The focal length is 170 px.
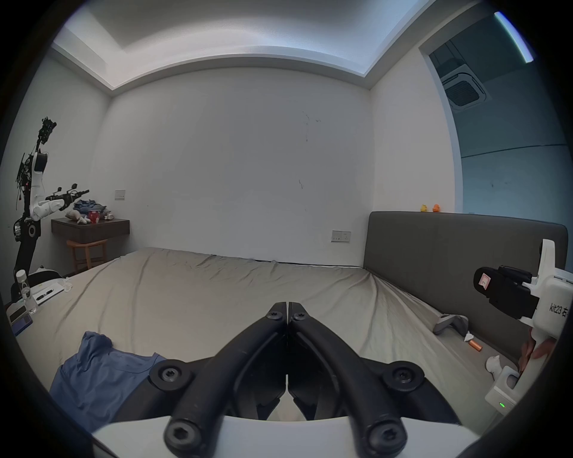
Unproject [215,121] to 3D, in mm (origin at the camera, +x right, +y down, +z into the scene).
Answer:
(-603, -917, 1167)

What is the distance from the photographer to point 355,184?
1357mm

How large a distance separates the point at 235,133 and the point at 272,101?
1.434 feet

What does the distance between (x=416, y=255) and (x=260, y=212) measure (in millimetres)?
1113

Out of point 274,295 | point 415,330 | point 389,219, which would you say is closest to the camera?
point 415,330

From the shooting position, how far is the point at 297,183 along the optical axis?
130.7 cm

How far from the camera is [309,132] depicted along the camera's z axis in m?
1.268

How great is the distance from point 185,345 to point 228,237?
0.980m

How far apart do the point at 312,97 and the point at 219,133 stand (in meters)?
0.888

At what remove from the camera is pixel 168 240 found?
4.070ft

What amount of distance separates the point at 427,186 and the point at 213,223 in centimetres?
152.6

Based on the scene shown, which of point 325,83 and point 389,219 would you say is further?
point 325,83

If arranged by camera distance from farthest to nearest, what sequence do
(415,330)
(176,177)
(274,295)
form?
(176,177), (274,295), (415,330)

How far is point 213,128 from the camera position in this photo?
3.851ft

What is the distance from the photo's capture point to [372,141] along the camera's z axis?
4.361 feet

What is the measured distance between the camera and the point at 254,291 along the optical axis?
0.805m

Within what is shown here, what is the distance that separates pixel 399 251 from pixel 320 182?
2.614 ft

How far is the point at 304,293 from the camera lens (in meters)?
0.832

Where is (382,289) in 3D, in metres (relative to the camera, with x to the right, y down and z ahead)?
(0.589, 0.368, 0.904)

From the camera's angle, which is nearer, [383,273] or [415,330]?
[415,330]

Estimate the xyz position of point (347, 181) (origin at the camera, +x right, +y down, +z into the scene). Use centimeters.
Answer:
(51.2, -41.1, 134.7)

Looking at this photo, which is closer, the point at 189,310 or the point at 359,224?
the point at 189,310

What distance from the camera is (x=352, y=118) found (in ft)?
4.226
